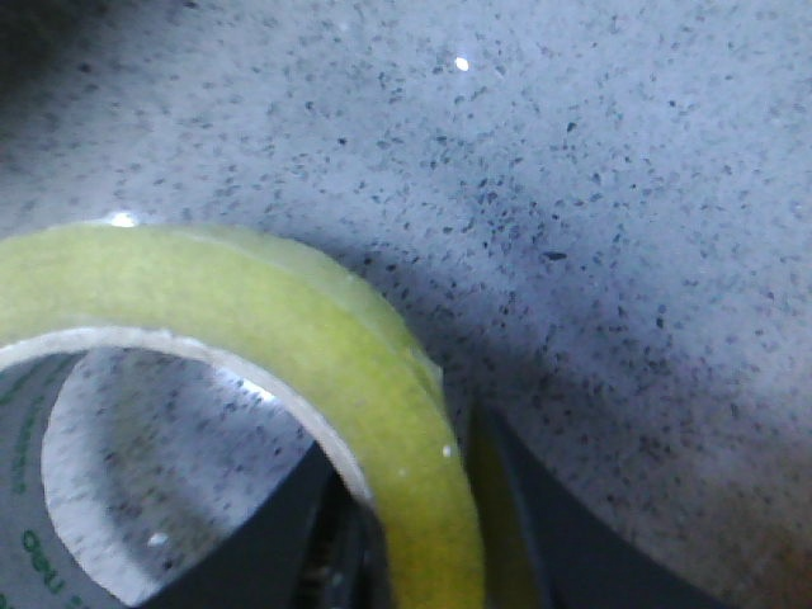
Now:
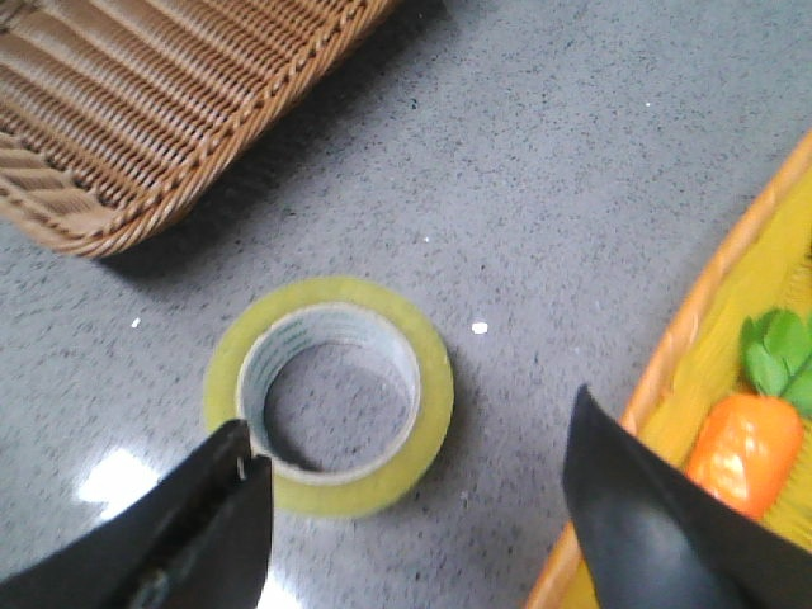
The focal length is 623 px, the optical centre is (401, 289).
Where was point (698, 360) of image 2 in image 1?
out of view
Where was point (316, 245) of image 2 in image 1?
[239, 76]
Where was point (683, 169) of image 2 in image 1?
out of view
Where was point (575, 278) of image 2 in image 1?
[754, 150]
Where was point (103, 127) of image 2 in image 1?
out of view
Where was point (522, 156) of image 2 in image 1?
out of view
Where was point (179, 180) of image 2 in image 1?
out of view
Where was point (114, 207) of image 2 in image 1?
out of view
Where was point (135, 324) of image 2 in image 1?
out of view
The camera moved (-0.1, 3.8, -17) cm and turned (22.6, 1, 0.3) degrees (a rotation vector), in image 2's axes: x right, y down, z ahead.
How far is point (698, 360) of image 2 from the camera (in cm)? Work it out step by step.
In image 1: out of view, so can't triangulate
Depth ≈ 29.1 cm
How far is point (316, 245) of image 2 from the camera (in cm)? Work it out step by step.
In image 1: (239, 76)
Lens distortion: small
With the camera's turn undone = (239, 76) rotated by (-22.6, -1, -0.3) degrees = (235, 330)
Disparity in y = 330 - 245 = 85 px
Pixels from centre = 330 - 289 = 41 px
Depth = (focal length · move down - pixels from centre · move ahead) / disparity = (623 · 3.8 - 41 · (-17)) / 85 = (2367.4 - (-697)) / 85 = 3064.4 / 85 = 36.1 cm
